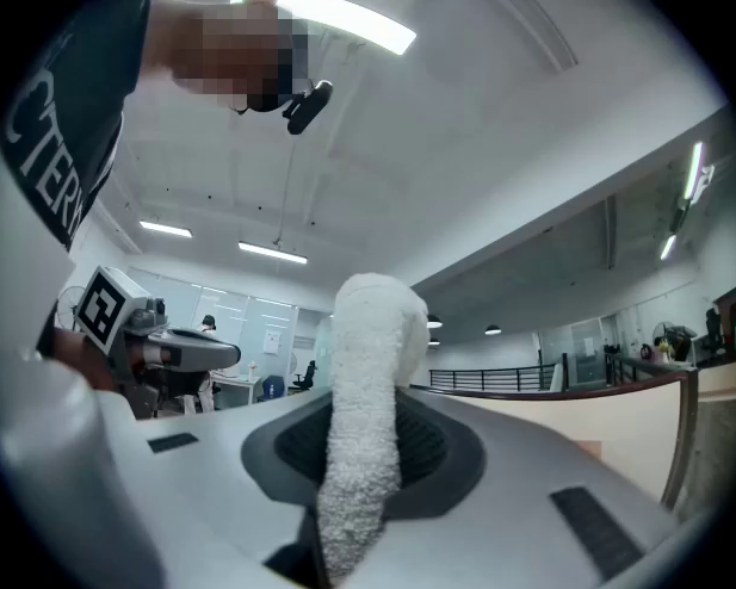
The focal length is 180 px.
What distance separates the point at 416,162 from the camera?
219.1 centimetres

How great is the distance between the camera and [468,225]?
148.0 cm

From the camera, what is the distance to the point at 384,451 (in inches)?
2.86

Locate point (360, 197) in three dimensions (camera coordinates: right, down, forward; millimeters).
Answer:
(-122, -1626, 2796)

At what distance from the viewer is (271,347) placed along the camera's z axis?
3.366 meters

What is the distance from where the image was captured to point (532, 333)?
4122 millimetres

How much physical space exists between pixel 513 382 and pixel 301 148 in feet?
25.194

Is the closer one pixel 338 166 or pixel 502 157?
pixel 502 157

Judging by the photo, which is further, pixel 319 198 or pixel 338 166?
pixel 319 198

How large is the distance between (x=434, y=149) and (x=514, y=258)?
8.748ft

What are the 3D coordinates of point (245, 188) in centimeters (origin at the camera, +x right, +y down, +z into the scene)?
(-218.1, -187.4, 257.3)

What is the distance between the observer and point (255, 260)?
3749mm

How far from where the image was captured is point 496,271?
139.69 inches

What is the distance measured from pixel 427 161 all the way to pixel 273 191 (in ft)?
8.314

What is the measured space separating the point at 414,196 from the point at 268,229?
2963mm

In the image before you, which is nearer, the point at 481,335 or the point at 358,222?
the point at 358,222

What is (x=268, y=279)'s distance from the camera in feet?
12.336

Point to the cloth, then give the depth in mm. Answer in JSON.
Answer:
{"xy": [365, 421], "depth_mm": 80}
